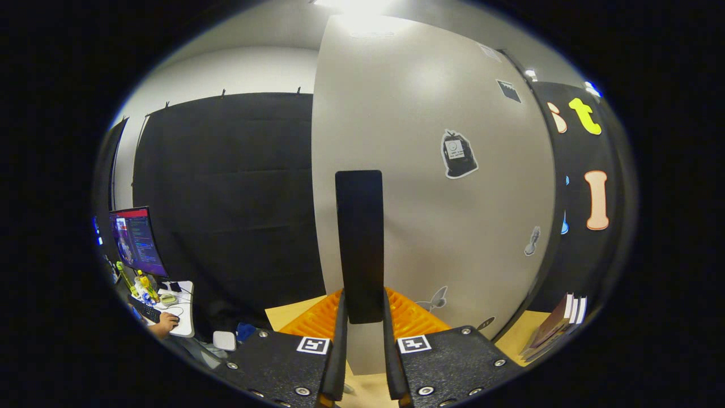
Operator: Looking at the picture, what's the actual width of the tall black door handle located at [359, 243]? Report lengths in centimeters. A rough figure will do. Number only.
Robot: 3
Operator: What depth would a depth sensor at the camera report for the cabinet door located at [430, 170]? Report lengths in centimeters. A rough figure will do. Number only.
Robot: 16
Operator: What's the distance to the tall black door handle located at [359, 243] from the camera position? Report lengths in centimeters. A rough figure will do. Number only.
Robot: 12
